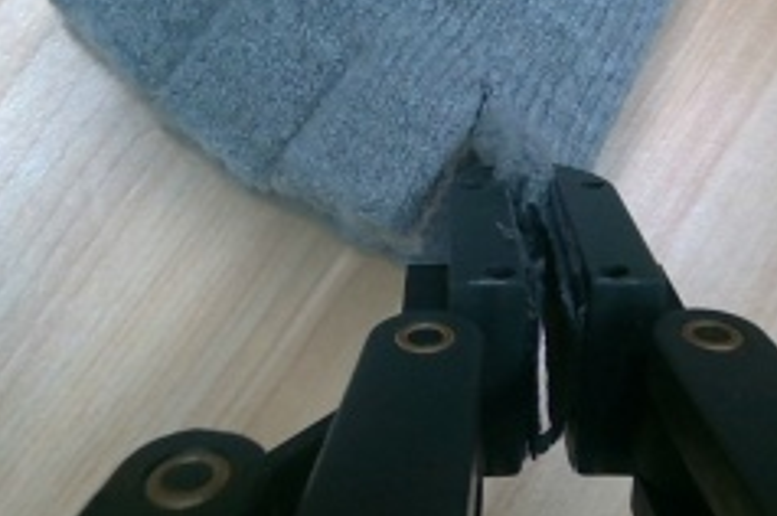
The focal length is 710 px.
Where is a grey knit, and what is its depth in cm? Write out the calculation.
Location: (377, 11)
Edge pixels: (96, 50), (641, 50)
Size in the image = 641 - 96 = 545 px
Real size ≈ 9.7 cm
Distance = focal length × real size / size in the image = 710 × 9.7 / 545 = 12.6 cm
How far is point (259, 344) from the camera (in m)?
0.14
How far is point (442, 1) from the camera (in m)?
0.12
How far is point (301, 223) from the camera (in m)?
0.14
